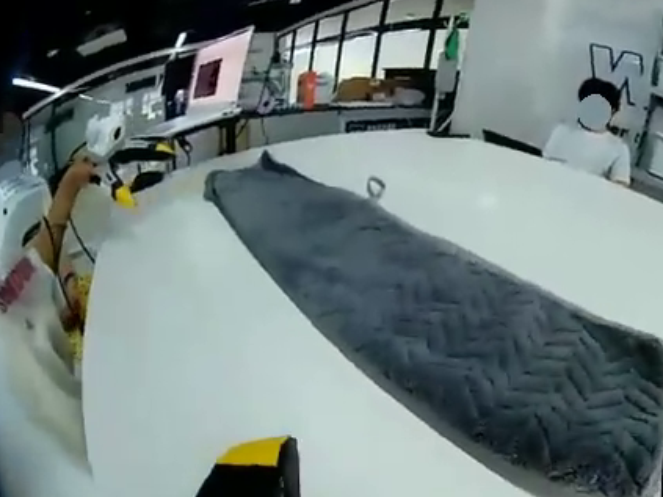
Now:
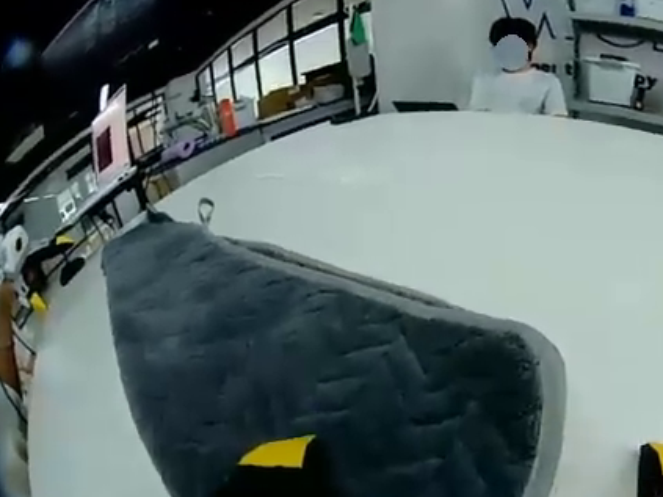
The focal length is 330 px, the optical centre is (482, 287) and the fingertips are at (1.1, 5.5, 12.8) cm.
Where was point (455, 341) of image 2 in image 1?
[620, 337]
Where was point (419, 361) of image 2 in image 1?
[600, 345]
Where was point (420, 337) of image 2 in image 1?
[595, 332]
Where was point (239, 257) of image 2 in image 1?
[427, 240]
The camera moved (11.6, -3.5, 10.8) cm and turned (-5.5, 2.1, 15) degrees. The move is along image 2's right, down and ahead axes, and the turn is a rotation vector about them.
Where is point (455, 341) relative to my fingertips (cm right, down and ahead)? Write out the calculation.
Same point in image 1: (620, 337)
Lens distortion: too large to triangulate
Estimated depth ≈ 14.3 cm
Right of the camera = (x − centre x) × depth ÷ focal length = (455 − 482) × 14.3 ÷ 330 = -1.2 cm
Down from the camera = (y − centre y) × depth ÷ focal length = (341 − 287) × 14.3 ÷ 330 = 2.3 cm
Offset = (right, down, depth) − fingertips = (-1.2, 2.3, 14.3) − (1.1, 5.5, 12.8) = (-2.3, -3.2, 1.5) cm
Between the fingers? no
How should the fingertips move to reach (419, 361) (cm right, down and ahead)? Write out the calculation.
Same point in image 1: (600, 345)
Lens distortion: too large to triangulate
Estimated depth ≈ 14.0 cm
Right of the camera = (x − centre x) × depth ÷ focal length = (419 − 482) × 14.0 ÷ 330 = -2.7 cm
Down from the camera = (y − centre y) × depth ÷ focal length = (361 − 287) × 14.0 ÷ 330 = 3.1 cm
Offset = (right, down, depth) − fingertips = (-2.7, 3.1, 14.0) − (1.1, 5.5, 12.8) = (-3.8, -2.4, 1.2) cm
Between the fingers? no
